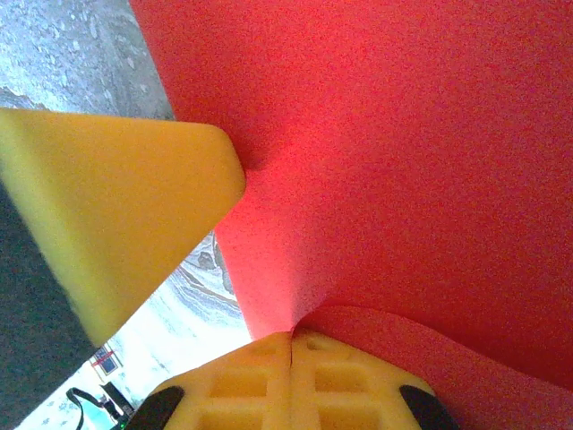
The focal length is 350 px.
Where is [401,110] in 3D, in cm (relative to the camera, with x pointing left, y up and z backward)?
(-1.6, 1.5, -5.0)

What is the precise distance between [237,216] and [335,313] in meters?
0.033

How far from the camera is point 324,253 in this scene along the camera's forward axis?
0.237 feet

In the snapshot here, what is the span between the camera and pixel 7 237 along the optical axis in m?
0.044

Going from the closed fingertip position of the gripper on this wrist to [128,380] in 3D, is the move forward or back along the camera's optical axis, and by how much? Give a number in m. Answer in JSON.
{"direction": "forward", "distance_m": 0.224}

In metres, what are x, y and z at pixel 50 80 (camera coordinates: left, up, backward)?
(0.092, 0.052, -0.134)

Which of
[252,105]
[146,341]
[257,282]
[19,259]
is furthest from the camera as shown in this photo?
[146,341]

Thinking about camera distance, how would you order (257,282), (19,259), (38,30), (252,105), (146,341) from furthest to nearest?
(146,341), (38,30), (257,282), (252,105), (19,259)

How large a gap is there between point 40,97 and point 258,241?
0.130 m

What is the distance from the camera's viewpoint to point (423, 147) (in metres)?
0.049

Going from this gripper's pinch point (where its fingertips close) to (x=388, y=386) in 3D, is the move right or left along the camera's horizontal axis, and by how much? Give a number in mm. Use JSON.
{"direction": "right", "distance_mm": 17}

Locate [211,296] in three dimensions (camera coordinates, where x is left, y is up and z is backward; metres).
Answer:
(0.026, -0.028, -0.120)

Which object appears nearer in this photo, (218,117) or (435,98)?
(435,98)

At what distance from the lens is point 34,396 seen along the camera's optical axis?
0.157 ft

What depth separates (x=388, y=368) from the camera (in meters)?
0.069

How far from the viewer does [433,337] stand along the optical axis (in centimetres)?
6.1

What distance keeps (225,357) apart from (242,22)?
6.7 centimetres

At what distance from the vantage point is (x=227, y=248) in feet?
0.322

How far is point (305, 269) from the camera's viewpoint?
0.079m

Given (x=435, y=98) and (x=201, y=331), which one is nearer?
(x=435, y=98)

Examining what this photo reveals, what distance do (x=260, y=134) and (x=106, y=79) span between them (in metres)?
0.065

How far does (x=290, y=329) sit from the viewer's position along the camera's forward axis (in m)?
0.093

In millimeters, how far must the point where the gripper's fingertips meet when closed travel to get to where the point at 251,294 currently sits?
19

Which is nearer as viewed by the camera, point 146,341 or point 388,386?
point 388,386

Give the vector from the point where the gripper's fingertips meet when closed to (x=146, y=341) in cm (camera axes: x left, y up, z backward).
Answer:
(8.7, -4.1, -11.8)

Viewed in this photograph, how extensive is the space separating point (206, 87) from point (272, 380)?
61mm
